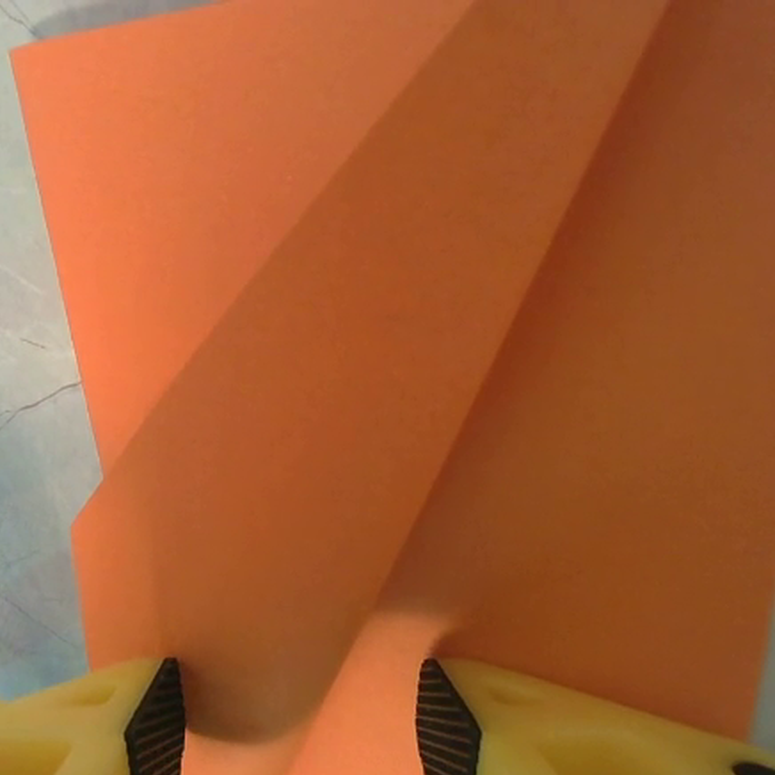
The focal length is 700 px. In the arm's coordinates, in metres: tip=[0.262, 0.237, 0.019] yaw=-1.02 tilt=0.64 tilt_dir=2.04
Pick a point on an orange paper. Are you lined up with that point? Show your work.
Orange paper: pixel (311, 203)
Going straight down, the gripper lands at: (328, 664)
Error right in the image ≈ -0.003 m
Error up in the image ≈ 0.062 m
Image right, in the arm's axes = (cos(yaw), sin(yaw)) = (cos(-1.02), sin(-1.02)) = (0.523, -0.852)
Image up, in the arm's axes = (-sin(yaw), cos(yaw)) = (0.852, 0.523)
Move = error right * image right + error up * image up = -0.003 * (0.523, -0.852) + 0.062 * (0.852, 0.523) = (0.051, 0.035) m
Target = tip + move = (0.262, 0.237) + (0.051, 0.035) = (0.313, 0.272) m
Length of the move = sqrt(0.051^2 + 0.035^2) = 0.062 m
Lined up (within 0.02 m)? 0.062 >= 0.02, so no
